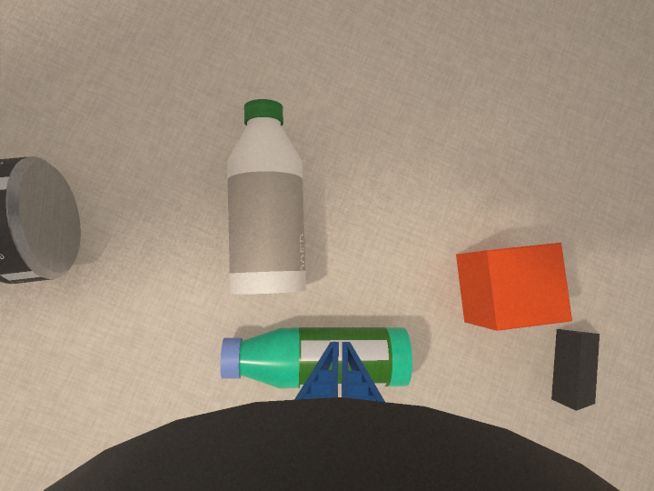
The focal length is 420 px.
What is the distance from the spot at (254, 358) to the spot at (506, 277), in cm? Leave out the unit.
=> 19.2
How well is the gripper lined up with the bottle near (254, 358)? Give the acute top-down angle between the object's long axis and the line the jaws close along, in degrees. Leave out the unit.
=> 0
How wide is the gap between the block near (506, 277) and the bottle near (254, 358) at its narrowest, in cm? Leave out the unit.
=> 5.9
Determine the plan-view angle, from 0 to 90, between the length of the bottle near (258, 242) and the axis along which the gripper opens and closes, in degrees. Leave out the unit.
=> 87
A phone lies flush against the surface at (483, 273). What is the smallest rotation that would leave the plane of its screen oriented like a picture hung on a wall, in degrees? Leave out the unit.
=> 0
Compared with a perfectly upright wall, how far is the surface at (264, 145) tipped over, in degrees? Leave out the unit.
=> 61
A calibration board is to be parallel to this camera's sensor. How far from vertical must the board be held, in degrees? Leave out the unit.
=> 83
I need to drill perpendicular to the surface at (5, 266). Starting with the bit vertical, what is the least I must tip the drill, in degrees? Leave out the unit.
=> 51
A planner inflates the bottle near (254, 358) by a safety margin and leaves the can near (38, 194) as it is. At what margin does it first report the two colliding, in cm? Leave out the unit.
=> 12.2
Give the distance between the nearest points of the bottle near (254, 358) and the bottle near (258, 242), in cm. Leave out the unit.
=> 2.8
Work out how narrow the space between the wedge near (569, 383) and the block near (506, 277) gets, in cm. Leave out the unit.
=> 2.9
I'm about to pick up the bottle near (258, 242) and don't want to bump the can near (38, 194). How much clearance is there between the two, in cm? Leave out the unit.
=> 11.5
